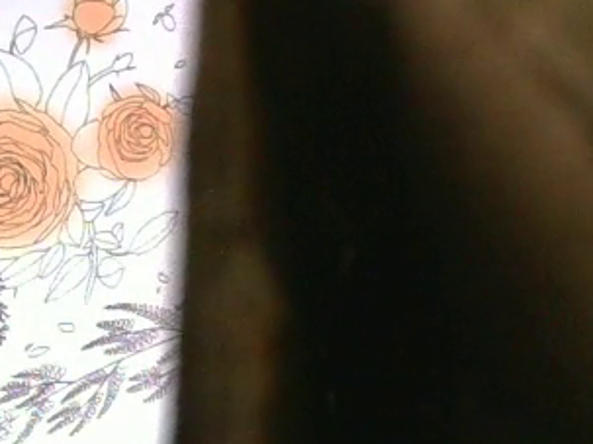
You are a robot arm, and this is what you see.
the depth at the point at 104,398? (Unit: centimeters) 24.1 cm from the camera.
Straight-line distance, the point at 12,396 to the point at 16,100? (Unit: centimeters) It's about 8.3 cm.
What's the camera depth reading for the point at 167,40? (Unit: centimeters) Depth: 24.3 cm.
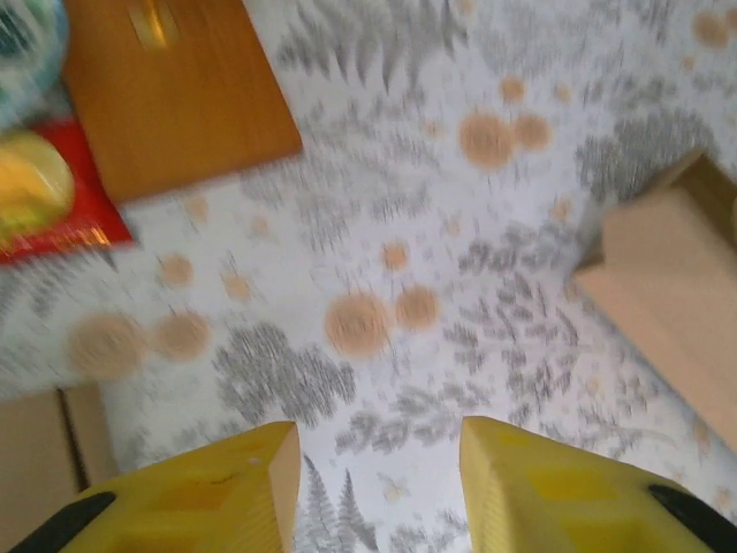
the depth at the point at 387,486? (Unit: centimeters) 27.1 cm from the camera.
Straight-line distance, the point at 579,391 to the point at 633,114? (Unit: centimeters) It's about 24.2 cm.
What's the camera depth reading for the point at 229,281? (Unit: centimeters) Depth: 27.7 cm.
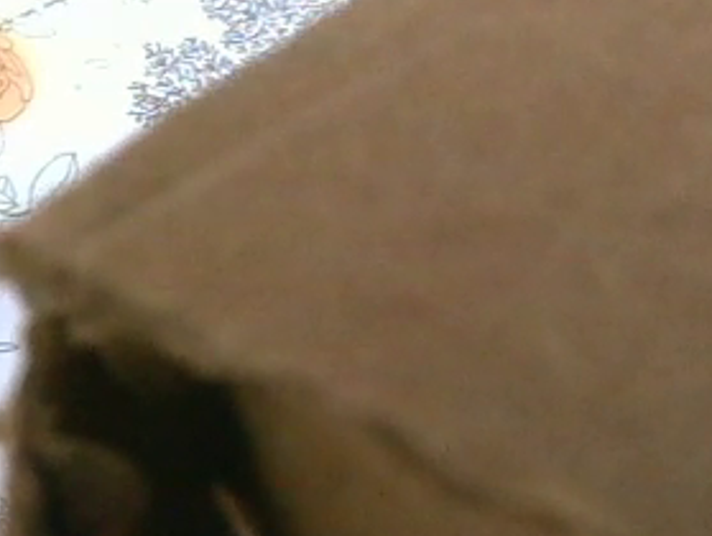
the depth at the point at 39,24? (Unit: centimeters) 26.8 cm from the camera.
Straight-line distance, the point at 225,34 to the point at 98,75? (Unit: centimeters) It's about 5.1 cm.
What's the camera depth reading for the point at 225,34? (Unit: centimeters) Depth: 31.3 cm.
